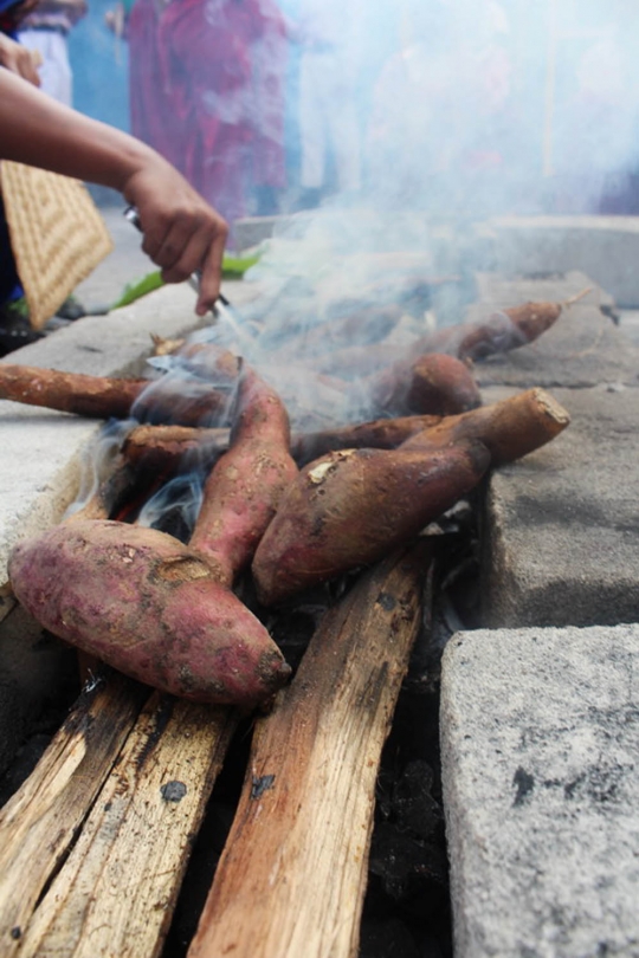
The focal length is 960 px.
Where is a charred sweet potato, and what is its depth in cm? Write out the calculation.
Pixel: (147, 610)
Edge pixels: (19, 544), (284, 681)
Size in pixels = sqrt((284 - 19)^2 + (681 - 544)^2) = 298 px
Real size: about 15.5 cm
Depth = focal length * real size / size in pixels = 960 * 15.5 / 298 = 49.9 cm
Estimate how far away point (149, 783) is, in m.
0.47
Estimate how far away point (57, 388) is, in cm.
72.2
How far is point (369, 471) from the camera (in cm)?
56.2
